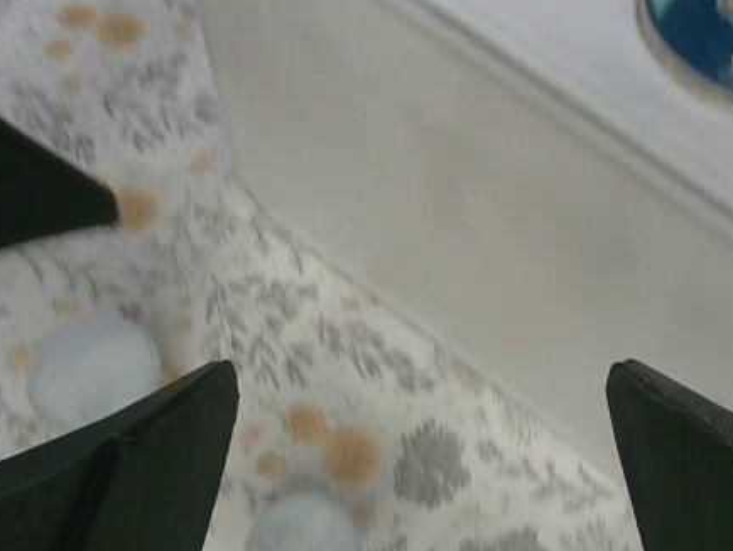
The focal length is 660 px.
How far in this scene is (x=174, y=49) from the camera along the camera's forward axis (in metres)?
0.61

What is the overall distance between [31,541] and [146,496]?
0.03 metres

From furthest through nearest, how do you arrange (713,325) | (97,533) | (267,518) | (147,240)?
(147,240) > (267,518) > (713,325) > (97,533)

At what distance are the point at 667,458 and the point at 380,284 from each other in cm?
39.7

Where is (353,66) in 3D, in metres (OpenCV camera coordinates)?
(-0.005, -0.094, 0.303)

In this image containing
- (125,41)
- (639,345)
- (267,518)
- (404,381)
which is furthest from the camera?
(125,41)

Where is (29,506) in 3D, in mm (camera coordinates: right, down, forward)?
(-38, 26, 77)

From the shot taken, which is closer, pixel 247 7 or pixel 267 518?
pixel 247 7

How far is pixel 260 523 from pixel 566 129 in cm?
29.3

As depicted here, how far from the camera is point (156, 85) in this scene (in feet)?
1.95

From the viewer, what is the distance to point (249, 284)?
0.53 metres

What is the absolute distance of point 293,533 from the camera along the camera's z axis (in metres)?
0.40

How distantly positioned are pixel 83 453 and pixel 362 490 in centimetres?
40.3

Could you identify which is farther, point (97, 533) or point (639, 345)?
point (639, 345)

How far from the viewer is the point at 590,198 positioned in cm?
26.3

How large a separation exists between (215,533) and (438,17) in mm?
370

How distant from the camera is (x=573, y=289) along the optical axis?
0.32 m

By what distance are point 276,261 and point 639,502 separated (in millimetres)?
437

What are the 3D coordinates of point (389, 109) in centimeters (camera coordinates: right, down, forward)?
(1.1, -7.7, 31.1)

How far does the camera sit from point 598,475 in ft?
1.59

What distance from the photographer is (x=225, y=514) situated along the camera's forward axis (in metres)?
0.47

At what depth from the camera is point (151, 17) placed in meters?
0.62

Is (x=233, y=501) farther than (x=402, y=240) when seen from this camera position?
Yes
